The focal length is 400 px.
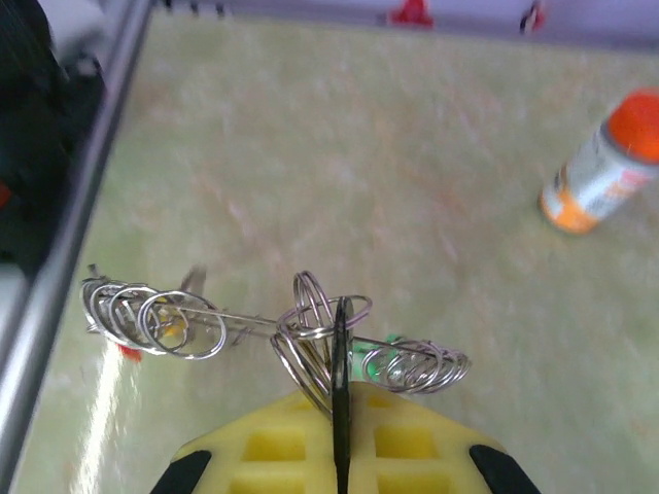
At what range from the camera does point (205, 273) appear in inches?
11.02

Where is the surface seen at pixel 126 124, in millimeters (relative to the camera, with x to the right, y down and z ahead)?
(-178, -107, 342)

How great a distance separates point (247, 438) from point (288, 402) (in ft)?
0.05

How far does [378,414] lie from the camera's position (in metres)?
0.07

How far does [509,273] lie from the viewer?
0.31 metres

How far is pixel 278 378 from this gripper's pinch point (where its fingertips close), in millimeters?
167

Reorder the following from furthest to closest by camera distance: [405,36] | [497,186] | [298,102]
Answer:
[405,36] → [298,102] → [497,186]

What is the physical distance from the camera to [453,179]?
1.175 ft

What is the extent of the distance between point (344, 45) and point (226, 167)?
218mm

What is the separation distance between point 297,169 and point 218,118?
0.293 feet

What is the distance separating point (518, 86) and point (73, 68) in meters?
0.45

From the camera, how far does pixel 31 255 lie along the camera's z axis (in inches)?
10.34

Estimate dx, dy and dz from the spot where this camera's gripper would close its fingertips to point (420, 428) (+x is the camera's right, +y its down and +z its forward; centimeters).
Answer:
(1.4, -0.5, -2.3)

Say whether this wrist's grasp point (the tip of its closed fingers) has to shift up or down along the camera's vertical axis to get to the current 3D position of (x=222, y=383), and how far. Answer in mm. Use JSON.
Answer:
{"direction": "down", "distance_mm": 46}

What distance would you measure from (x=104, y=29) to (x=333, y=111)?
24.9 cm

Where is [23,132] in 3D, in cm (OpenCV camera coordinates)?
(-19.9, -7.4, 25.5)

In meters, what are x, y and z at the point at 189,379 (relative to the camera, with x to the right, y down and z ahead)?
(-0.086, 0.080, 0.242)

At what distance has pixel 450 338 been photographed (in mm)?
279

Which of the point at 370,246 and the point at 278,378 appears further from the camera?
the point at 370,246

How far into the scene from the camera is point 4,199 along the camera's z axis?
27.3 centimetres

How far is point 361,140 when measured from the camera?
369mm

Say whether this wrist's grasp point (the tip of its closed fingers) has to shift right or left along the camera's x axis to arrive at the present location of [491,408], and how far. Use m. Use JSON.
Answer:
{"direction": "right", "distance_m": 0.101}

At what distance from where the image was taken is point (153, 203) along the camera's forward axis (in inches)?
11.97

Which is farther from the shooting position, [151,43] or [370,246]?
[151,43]

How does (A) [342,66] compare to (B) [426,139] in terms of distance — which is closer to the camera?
(B) [426,139]

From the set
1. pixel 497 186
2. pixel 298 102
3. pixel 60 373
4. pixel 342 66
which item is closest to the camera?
pixel 60 373

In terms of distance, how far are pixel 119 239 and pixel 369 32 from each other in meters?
0.36
